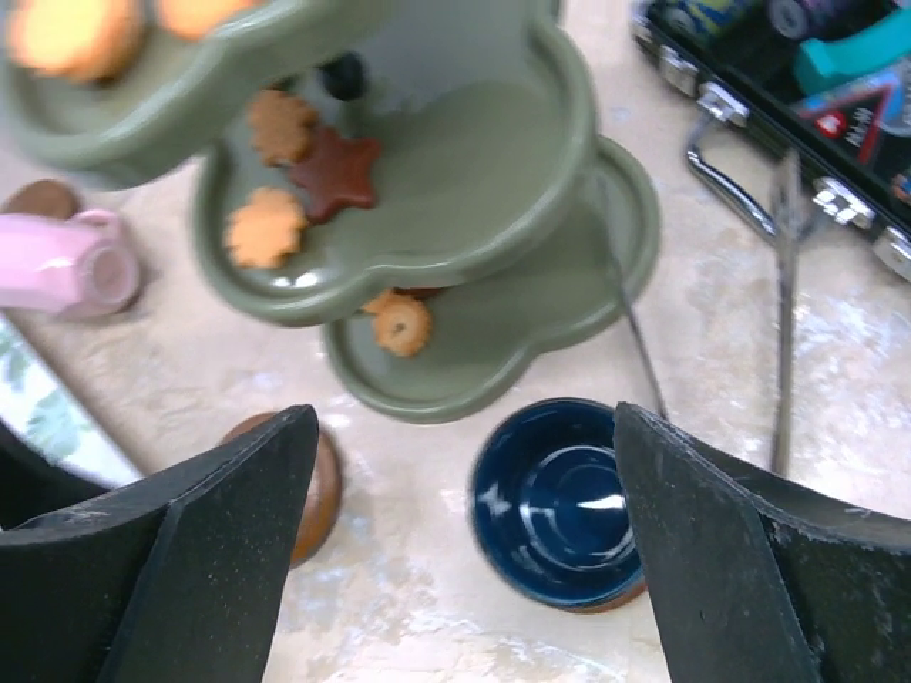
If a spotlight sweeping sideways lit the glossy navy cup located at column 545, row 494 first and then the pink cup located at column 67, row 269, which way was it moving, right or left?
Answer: left
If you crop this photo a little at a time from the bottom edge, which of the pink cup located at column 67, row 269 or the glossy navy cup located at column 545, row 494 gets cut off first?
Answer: the glossy navy cup
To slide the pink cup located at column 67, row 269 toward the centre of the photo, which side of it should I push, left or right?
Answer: left
